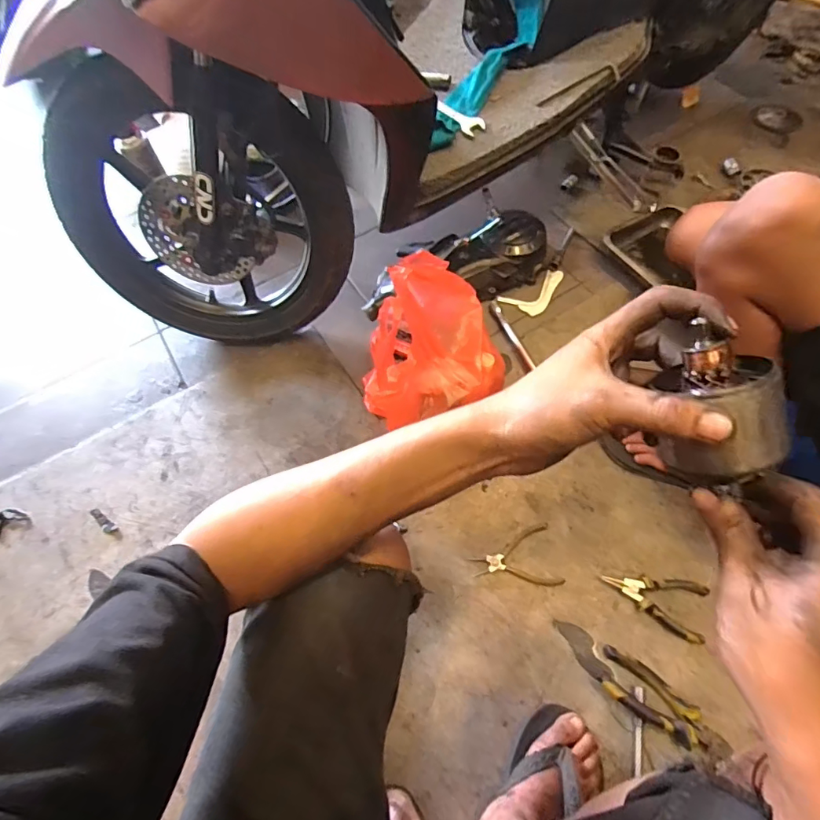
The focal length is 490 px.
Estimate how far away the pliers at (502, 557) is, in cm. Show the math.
Opposite edges: (470, 561), (565, 581)
Physical span parallel to the image plane ≈ 15.2 cm
Span in pixels = sqrt((565 - 470)^2 + (581 - 561)^2) = 97 px
Depth = focal length * physical span / span in pixels = 490 * 15.2 / 97 = 76.8 cm
